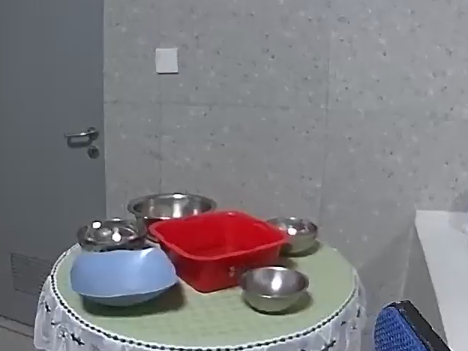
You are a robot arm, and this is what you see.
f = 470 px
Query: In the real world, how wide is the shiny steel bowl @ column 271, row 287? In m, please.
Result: About 0.094 meters, judging by the image.
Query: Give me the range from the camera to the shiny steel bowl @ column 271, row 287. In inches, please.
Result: 25.6 inches, roughly.
